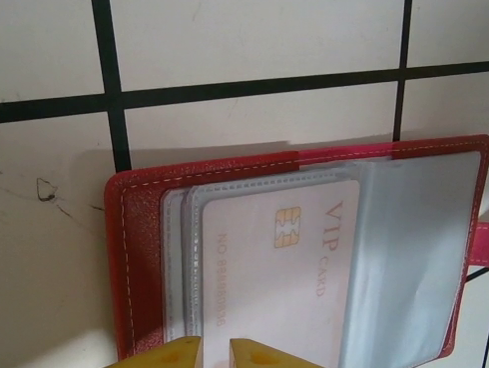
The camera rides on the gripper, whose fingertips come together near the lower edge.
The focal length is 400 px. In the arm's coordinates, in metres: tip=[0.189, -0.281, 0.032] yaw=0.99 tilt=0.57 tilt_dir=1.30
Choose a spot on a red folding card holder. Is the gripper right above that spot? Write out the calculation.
Red folding card holder: at (138, 270)
Where the gripper would land: (188, 327)
Error right in the image: about -0.012 m
Error up in the image: about 0.018 m
Image right, in the arm's axes = (cos(yaw), sin(yaw)) = (cos(0.99), sin(0.99)) = (0.549, 0.836)
Image up, in the arm's axes = (-sin(yaw), cos(yaw)) = (-0.836, 0.549)
Move = error right * image right + error up * image up = -0.012 * (0.549, 0.836) + 0.018 * (-0.836, 0.549) = (-0.022, 0.000) m
Target = tip + move = (0.189, -0.281) + (-0.022, 0.000) = (0.167, -0.281) m
Length of the move = sqrt((-0.022)^2 + 0.000^2) = 0.022 m
Lined up (within 0.02 m)? 0.022 >= 0.02, so no
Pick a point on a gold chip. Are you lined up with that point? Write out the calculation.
Gold chip: at (288, 227)
Where the gripper would land: (188, 327)
Error right in the image: about 0.032 m
Error up in the image: about 0.023 m
Image right, in the arm's axes = (cos(yaw), sin(yaw)) = (cos(0.99), sin(0.99)) = (0.549, 0.836)
Image up, in the arm's axes = (-sin(yaw), cos(yaw)) = (-0.836, 0.549)
Move = error right * image right + error up * image up = 0.032 * (0.549, 0.836) + 0.023 * (-0.836, 0.549) = (-0.002, 0.039) m
Target = tip + move = (0.189, -0.281) + (-0.002, 0.039) = (0.187, -0.242) m
Length of the move = sqrt((-0.002)^2 + 0.039^2) = 0.039 m
Lined up (within 0.02 m)? 0.039 >= 0.02, so no
